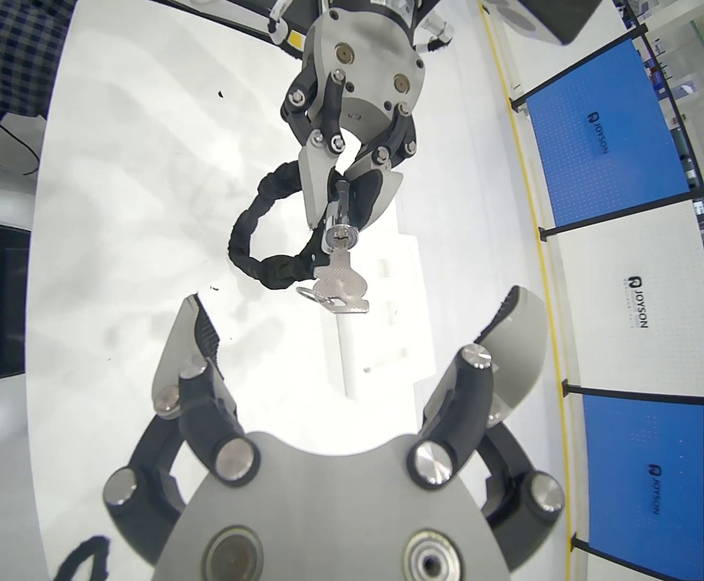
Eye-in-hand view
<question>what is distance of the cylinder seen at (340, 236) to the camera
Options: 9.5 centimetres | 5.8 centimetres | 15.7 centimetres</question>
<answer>15.7 centimetres</answer>
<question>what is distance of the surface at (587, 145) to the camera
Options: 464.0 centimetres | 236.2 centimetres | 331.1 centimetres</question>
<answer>236.2 centimetres</answer>
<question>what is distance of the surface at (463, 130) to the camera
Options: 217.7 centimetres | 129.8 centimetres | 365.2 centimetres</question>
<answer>217.7 centimetres</answer>
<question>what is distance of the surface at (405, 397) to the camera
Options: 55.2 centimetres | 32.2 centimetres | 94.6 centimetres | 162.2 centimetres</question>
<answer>55.2 centimetres</answer>
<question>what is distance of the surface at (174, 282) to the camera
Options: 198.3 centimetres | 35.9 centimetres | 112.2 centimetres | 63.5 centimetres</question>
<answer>35.9 centimetres</answer>
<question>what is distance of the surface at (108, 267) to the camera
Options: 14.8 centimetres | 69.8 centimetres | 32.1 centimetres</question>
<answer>32.1 centimetres</answer>
